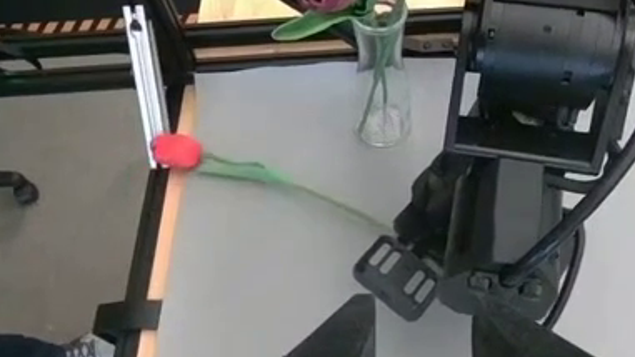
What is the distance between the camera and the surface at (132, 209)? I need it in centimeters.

152.1 cm

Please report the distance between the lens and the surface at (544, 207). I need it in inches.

9.7 in

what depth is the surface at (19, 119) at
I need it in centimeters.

177.5 cm

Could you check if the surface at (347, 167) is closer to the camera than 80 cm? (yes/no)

yes

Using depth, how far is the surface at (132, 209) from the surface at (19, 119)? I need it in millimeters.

552 mm

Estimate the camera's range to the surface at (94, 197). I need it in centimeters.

156.2 cm

